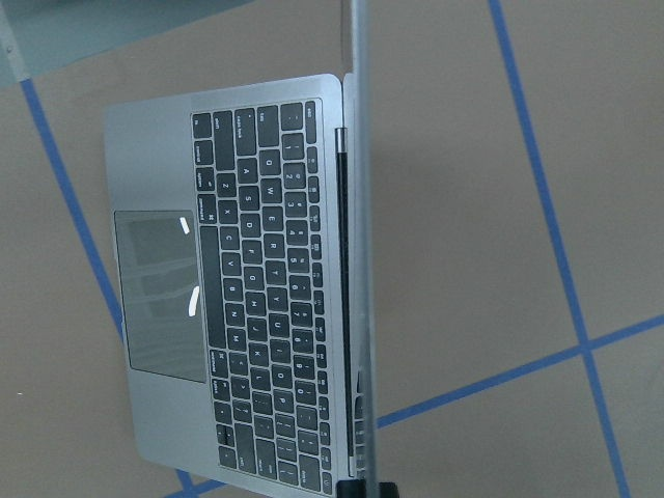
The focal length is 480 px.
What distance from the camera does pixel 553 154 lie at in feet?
1.374

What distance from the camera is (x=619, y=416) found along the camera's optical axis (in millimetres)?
459

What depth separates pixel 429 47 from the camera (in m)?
0.401

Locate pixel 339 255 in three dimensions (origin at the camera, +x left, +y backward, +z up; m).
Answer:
(-0.005, -0.289, -0.003)

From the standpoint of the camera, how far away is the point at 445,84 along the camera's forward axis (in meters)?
0.406

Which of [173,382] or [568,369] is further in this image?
[568,369]

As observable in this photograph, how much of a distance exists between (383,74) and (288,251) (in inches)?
7.47

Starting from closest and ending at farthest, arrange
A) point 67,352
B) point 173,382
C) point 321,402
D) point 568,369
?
point 321,402 → point 173,382 → point 67,352 → point 568,369

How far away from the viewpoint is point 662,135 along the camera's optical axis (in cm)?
42.1

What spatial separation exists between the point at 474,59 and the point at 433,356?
0.857ft

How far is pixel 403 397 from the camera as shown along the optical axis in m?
0.445

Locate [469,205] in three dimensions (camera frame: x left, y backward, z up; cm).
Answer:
(-12.0, -42.2, 4.0)

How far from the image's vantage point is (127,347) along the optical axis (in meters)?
0.405

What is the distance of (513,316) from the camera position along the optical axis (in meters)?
0.439

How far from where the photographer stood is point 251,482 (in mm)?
355

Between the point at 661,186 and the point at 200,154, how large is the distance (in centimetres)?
39.6

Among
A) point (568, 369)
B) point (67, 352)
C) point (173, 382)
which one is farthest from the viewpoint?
point (568, 369)

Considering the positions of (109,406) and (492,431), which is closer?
(109,406)

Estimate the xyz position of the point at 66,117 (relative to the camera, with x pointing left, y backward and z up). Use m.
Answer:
(0.215, -0.390, 0.108)

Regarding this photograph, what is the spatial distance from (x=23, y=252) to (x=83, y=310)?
6.8 cm

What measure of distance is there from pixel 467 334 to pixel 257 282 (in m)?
0.215

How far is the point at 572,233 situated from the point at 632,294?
3.27 inches

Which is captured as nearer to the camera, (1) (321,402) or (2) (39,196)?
(1) (321,402)
